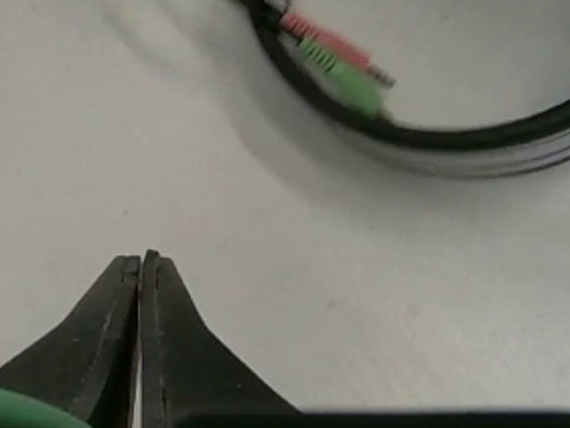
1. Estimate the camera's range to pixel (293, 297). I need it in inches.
10.1
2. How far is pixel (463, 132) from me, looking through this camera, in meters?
0.228
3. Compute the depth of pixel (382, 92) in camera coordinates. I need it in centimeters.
27.9
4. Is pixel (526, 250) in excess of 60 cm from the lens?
No.
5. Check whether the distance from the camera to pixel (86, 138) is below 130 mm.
No.
